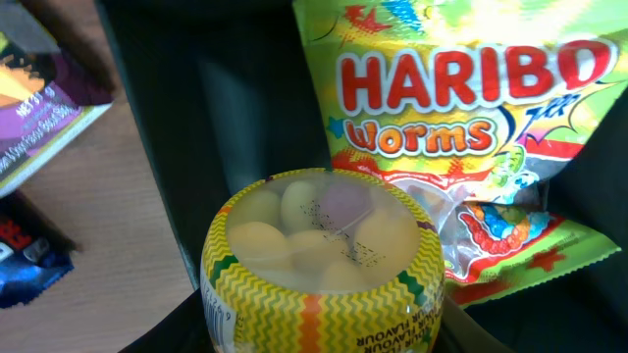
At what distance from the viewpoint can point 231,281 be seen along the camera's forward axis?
6.1 cm

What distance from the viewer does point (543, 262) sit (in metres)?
0.169

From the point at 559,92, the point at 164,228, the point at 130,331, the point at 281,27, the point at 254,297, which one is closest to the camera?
the point at 254,297

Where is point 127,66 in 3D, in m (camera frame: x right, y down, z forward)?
(-0.048, -0.028, 0.080)

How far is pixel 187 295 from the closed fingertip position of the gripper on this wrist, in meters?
0.140

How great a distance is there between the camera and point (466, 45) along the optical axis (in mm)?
132

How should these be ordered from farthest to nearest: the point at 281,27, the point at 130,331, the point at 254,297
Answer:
the point at 130,331 > the point at 281,27 > the point at 254,297

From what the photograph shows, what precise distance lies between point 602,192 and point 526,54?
3.38 inches

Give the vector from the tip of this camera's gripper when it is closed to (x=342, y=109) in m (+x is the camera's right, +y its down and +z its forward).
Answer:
(0.013, -0.064, 0.048)

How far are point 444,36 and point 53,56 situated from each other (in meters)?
0.164

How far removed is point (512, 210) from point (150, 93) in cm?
17.9

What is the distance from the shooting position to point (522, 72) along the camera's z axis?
129 mm

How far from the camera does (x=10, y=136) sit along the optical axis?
128 millimetres

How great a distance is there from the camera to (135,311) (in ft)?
0.666

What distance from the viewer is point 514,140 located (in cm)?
13.2

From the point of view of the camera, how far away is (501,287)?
0.563 ft

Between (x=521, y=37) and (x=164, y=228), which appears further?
(x=164, y=228)

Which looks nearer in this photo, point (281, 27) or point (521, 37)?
point (521, 37)

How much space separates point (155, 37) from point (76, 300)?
0.598 feet

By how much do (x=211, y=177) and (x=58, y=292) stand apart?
0.139m

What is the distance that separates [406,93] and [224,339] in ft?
0.384

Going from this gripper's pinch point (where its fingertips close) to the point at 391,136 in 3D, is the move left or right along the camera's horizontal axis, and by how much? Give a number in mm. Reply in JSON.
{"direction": "right", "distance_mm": 34}

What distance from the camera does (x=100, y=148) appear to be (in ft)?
0.537

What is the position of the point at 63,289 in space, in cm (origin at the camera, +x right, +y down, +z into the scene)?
(-15.4, 6.9, 19.2)

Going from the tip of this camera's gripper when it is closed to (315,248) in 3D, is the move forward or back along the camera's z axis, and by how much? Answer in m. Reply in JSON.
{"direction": "back", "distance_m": 0.027}

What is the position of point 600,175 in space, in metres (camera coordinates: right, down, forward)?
(0.141, -0.001, 0.157)
